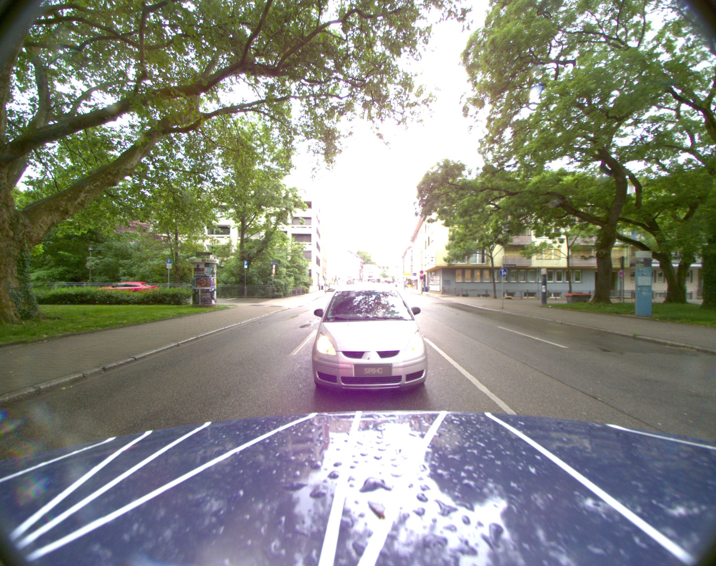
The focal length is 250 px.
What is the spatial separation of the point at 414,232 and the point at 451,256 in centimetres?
4034

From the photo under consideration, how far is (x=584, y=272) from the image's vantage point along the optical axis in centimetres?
3509

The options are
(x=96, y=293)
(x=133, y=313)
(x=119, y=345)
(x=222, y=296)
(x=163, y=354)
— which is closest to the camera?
(x=163, y=354)

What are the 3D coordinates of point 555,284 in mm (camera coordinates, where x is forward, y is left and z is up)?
(35020, -27301, 226)

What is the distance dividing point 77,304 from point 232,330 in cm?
1517

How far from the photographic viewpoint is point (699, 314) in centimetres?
1046

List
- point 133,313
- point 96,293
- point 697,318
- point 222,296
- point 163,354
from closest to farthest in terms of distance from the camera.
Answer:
point 163,354
point 697,318
point 133,313
point 96,293
point 222,296

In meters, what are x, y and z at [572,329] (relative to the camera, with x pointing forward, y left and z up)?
(9.66, -8.19, -1.67)

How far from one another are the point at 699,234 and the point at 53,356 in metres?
20.6

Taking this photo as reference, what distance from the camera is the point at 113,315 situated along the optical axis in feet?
34.0

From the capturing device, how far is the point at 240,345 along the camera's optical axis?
23.3 feet

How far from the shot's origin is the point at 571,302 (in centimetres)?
1711

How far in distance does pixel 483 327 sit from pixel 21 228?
49.0 feet

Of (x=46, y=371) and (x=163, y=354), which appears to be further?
(x=163, y=354)

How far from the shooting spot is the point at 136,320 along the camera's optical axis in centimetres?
939

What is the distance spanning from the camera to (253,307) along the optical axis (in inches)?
669

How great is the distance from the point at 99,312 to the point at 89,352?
8.25m

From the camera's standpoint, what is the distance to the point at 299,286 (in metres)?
32.6

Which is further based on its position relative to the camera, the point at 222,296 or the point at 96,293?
the point at 222,296

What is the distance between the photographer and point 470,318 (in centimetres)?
1204

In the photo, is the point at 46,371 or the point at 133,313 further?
the point at 133,313

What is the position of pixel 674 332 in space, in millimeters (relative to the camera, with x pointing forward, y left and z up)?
(8255, -10337, -1517)

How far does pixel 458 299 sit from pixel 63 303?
2985 cm
